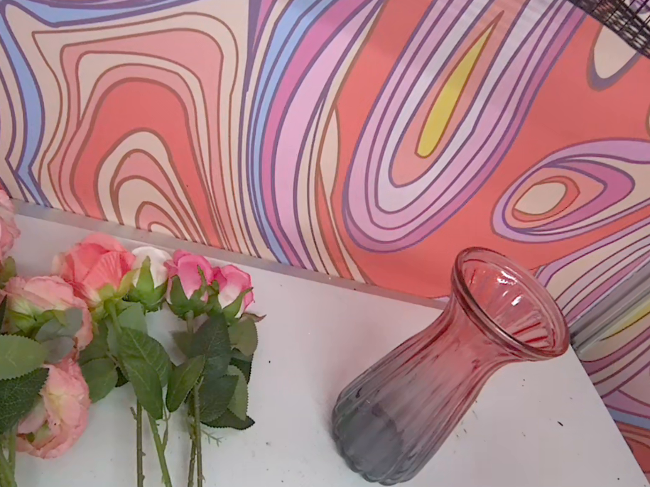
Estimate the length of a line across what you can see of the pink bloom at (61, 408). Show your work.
Real size ≈ 6.7 cm
Edge pixels: (37, 456), (80, 372)
Size in pixels = √((80 - 37)² + (456 - 372)²) = 94 px
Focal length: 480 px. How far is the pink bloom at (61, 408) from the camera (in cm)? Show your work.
Distance from the camera = focal length × real size / size in pixels = 480 × 6.7 / 94 = 34.2 cm
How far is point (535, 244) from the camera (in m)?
0.688
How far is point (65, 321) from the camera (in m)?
0.373
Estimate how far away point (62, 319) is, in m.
0.371
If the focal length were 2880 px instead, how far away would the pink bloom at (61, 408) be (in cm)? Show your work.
Distance from the camera = focal length × real size / size in pixels = 2880 × 6.7 / 94 = 205.3 cm
